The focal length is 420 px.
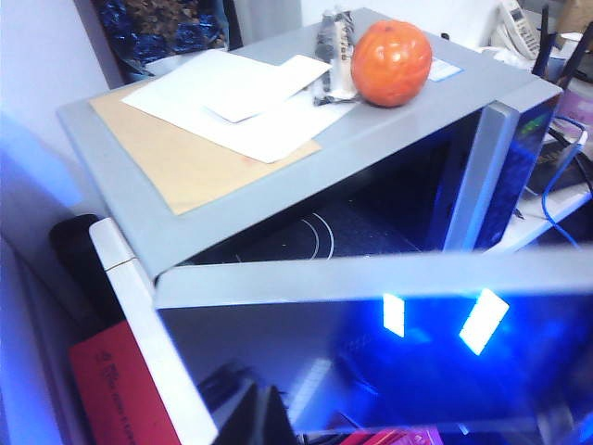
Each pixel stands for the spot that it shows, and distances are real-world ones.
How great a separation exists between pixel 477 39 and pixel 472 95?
714mm

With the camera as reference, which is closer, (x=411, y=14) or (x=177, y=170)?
(x=177, y=170)

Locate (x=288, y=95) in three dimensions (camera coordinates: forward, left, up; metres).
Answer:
(0.442, 0.017, 0.134)

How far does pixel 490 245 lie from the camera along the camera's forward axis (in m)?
0.602

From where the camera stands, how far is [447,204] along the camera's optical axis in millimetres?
535

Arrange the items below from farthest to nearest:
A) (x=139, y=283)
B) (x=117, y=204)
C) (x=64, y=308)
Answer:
(x=64, y=308)
(x=139, y=283)
(x=117, y=204)

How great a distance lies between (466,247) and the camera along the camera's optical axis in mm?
571

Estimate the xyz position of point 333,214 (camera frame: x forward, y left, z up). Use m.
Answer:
(0.629, -0.043, 0.013)

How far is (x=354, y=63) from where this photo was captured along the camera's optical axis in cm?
42.0

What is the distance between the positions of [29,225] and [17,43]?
14.29 inches

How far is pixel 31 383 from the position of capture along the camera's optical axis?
1.841 feet

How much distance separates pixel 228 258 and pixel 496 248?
0.462 metres

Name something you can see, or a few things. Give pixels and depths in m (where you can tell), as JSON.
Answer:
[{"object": "white microwave", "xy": [111, 184], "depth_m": 0.362}, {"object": "orange", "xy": [392, 64], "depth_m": 0.394}, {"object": "microwave door", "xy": [371, 352]}]

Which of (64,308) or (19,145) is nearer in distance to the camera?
(19,145)

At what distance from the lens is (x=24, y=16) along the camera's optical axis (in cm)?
65.5

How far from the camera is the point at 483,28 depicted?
1015mm

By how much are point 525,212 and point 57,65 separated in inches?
32.33

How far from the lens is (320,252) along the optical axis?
58.0 cm
